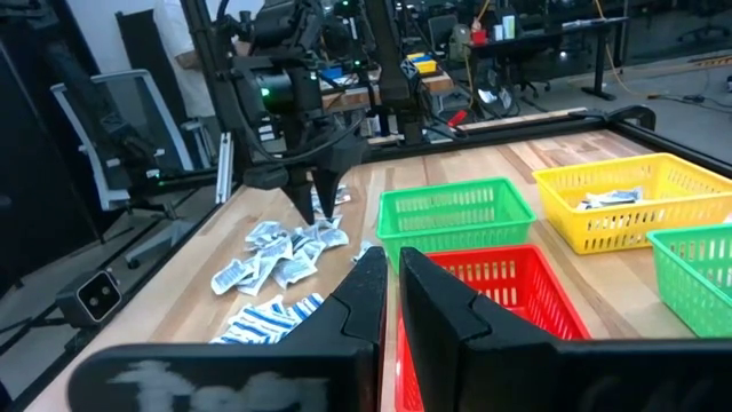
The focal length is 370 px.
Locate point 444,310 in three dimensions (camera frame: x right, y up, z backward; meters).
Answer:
(0.015, -0.020, -0.070)

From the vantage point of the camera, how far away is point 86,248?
258.0 cm

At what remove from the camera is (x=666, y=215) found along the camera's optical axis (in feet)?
1.12

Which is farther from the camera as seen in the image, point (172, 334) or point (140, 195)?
point (140, 195)

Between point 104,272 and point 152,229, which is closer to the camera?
point 104,272

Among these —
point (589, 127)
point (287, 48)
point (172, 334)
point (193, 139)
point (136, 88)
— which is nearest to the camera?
point (172, 334)

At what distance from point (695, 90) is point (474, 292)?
465.6 centimetres

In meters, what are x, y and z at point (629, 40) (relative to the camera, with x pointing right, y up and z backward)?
(3.311, 2.067, -4.572)

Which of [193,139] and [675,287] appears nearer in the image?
[675,287]

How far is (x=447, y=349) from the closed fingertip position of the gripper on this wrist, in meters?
0.04

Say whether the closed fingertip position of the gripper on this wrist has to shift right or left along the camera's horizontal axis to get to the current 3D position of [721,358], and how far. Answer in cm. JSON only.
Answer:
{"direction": "right", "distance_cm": 2.2}

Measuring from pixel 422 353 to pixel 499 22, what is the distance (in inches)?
150.96

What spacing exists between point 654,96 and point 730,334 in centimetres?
425.6

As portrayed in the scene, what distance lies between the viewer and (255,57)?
40.5 centimetres

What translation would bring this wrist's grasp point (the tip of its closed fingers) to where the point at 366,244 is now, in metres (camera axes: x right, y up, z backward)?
(-0.008, -0.029, -0.355)

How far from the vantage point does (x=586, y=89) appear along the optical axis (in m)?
3.94

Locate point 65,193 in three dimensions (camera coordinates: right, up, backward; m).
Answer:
(-2.000, 0.084, -2.459)

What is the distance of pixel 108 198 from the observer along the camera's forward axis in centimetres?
192.4

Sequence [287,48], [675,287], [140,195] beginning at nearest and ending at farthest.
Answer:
1. [675,287]
2. [287,48]
3. [140,195]

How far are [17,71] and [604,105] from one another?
173.93 inches

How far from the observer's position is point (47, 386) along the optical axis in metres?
0.33

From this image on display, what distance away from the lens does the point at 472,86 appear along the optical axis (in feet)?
11.12

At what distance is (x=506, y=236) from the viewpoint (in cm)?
34.8

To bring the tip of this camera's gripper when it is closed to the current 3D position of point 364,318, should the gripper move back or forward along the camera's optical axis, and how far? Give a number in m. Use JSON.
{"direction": "back", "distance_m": 0.043}

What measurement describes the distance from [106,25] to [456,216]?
3.62m

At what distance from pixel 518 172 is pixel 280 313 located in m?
0.43

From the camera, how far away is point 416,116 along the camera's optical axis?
0.73 meters
